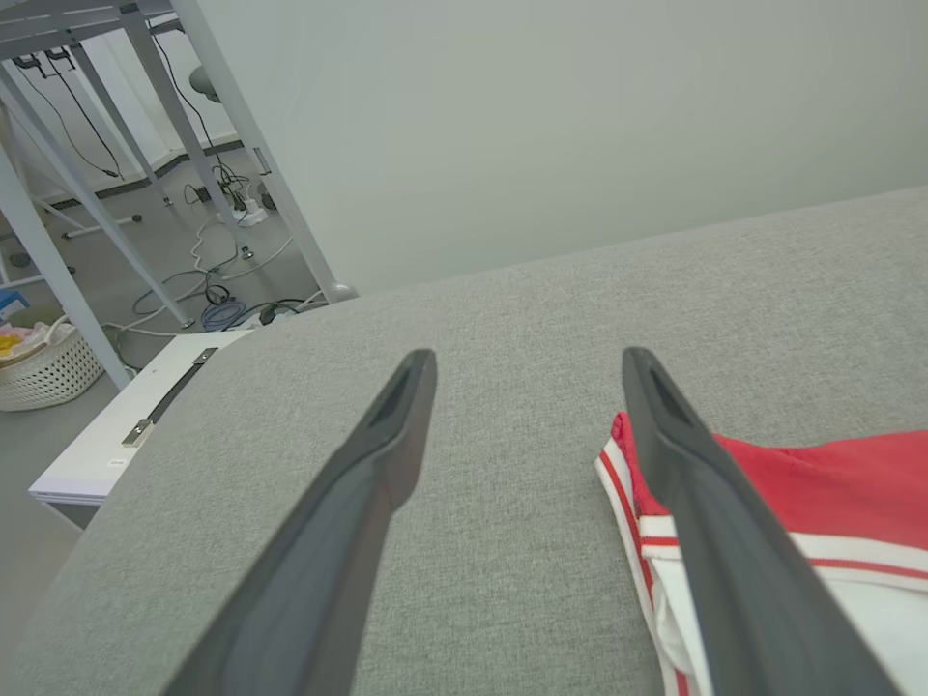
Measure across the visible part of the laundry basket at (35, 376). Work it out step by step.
Actual size ~ 13.3 cm
Edges: (21, 358), (56, 404)
Apparent size = sqrt((56 - 21)**2 + (404 - 358)**2) = 58 px
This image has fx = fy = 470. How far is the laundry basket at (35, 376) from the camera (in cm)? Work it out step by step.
Depth = focal length * actual size / apparent size = 470 * 13.3 / 58 = 107.8 cm
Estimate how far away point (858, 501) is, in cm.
18.6
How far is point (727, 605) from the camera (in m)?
0.059
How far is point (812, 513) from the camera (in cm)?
18.9
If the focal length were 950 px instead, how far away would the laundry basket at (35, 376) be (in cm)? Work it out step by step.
Depth = focal length * actual size / apparent size = 950 * 13.3 / 58 = 217.8 cm
